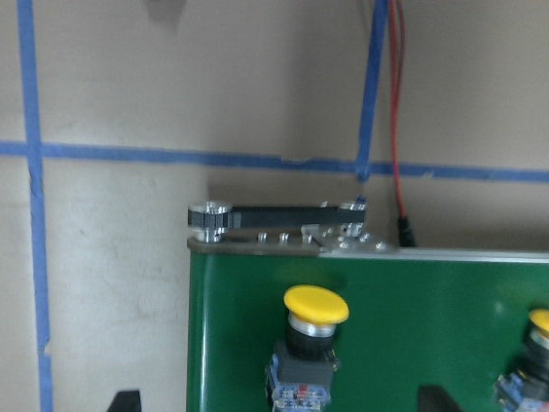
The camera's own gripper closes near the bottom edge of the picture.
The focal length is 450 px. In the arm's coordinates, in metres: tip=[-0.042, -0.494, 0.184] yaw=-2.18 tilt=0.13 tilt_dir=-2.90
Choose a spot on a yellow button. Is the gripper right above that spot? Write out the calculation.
Yellow button: pixel (316, 306)
Spot straight below the gripper: (241, 289)
Gap right in the image ≈ 0.043 m
Gap up in the image ≈ -0.008 m
Image right, in the arm's axes = (cos(yaw), sin(yaw)) = (cos(-2.18), sin(-2.18)) = (-0.572, -0.820)
Image up, in the arm's axes = (-sin(yaw), cos(yaw)) = (0.820, -0.572)
Move = gap right × image right + gap up × image up = 0.043 × (-0.572, -0.820) + (-0.008) × (0.820, -0.572) = (-0.031, -0.031) m
Target = tip + move = (-0.042, -0.494) + (-0.031, -0.031) = (-0.073, -0.525) m
Length of the move = √((-0.031)² + (-0.031)²) = 0.044 m
Lined up (within 0.02 m)? 0.044 ≥ 0.02, so no
